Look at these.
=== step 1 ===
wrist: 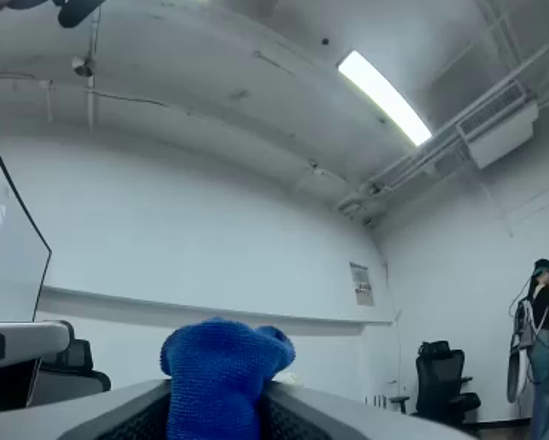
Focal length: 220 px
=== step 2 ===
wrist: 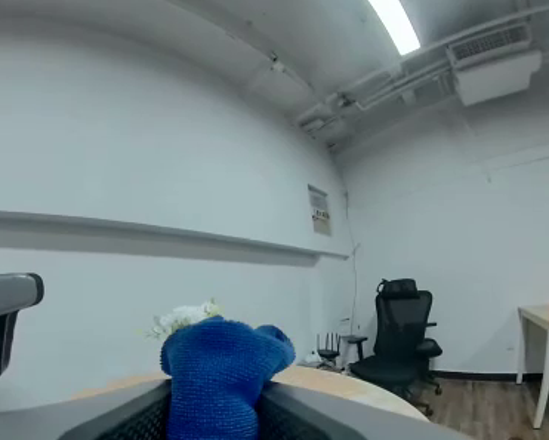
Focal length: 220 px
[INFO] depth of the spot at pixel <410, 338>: 1.6 meters
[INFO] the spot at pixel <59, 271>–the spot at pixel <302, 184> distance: 2.3 meters
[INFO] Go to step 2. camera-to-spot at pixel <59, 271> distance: 0.8 meters
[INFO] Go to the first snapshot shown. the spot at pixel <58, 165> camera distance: 1.3 meters
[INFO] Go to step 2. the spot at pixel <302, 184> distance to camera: 2.5 meters
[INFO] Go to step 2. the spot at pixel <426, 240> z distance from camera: 2.4 meters
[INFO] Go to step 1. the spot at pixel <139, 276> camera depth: 1.3 meters
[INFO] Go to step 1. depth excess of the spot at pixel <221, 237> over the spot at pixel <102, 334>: 0.8 meters
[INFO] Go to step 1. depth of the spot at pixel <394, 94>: 1.7 meters
